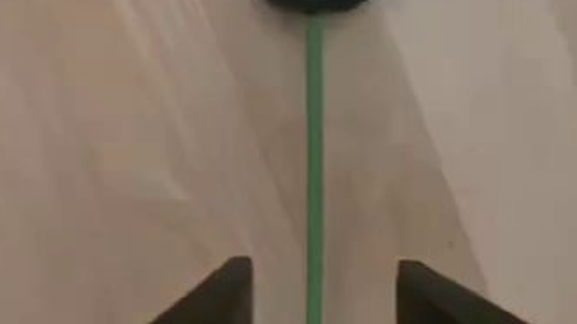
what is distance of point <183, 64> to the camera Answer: Approx. 15.6 centimeters
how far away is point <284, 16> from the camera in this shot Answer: Approx. 15.6 centimeters
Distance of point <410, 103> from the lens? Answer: Approx. 15.9 centimeters
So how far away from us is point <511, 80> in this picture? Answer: Approx. 16.0 centimeters
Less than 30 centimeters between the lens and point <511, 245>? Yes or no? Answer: Yes
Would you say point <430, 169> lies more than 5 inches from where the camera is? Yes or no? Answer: Yes
